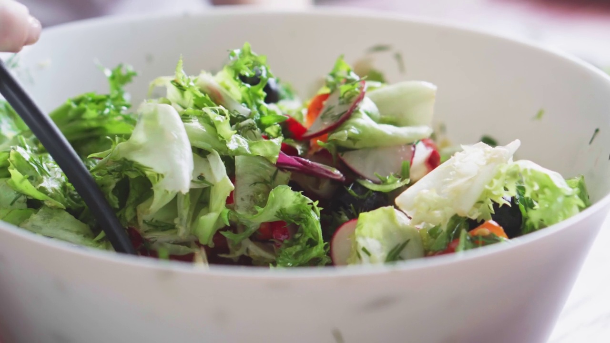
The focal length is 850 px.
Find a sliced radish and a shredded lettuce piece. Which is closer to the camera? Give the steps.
Sliced radish: pixel (377, 160), depth: about 36.3 cm
Shredded lettuce piece: pixel (457, 186), depth: about 31.7 cm
Compare the depths: 31.7 < 36.3
Closer to the camera: shredded lettuce piece
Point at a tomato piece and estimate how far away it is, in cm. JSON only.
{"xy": [488, 230], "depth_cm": 30.2}
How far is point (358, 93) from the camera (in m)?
0.38
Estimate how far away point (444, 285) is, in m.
0.25
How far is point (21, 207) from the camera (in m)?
0.33
